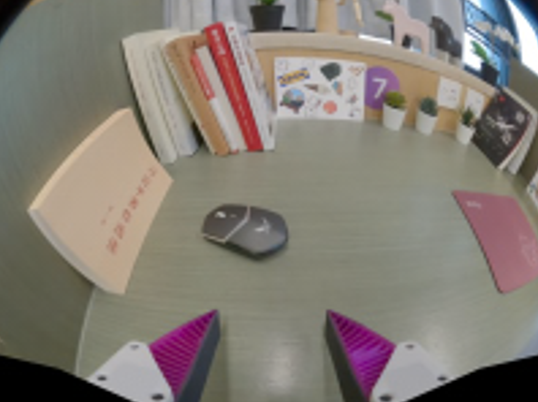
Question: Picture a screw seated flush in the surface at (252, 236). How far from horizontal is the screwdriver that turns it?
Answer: ~61°.

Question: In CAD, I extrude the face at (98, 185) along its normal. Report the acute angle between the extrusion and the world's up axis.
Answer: ~79°.

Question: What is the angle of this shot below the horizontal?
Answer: ~42°.

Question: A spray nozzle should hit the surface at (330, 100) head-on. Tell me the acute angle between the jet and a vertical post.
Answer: ~80°.

